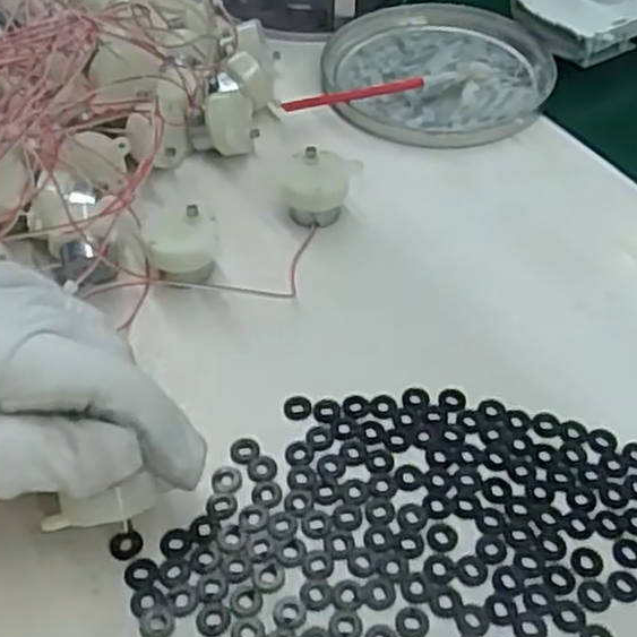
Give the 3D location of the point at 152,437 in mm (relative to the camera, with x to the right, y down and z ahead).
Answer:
(-52, 37, 271)

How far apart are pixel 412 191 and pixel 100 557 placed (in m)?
0.223

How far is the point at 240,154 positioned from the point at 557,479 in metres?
0.226

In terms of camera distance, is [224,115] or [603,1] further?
[603,1]

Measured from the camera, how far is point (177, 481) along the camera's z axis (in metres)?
0.279

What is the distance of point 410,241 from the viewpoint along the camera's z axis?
395mm

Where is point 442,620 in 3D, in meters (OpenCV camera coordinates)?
(0.040, 0.095, 0.275)

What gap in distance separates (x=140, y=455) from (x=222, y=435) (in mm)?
56

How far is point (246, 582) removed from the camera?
28.5cm

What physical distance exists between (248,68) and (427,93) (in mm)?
102

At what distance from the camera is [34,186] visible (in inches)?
14.73

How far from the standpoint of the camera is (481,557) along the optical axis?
11.37 inches

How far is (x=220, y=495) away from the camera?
0.305 meters

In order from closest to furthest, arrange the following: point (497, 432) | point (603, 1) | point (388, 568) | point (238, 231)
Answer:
point (388, 568), point (497, 432), point (238, 231), point (603, 1)

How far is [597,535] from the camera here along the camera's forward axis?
11.53 inches

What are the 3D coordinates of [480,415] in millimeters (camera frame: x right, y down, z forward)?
(62, 37, 326)

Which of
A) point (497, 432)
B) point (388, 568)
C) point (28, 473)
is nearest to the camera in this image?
point (28, 473)

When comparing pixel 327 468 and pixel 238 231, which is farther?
pixel 238 231

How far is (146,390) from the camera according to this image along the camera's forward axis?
27.3 cm

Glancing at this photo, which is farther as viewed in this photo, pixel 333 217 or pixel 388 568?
pixel 333 217

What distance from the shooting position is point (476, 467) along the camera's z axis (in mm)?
312

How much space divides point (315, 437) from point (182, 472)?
0.060m

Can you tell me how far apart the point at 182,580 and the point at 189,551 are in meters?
0.010
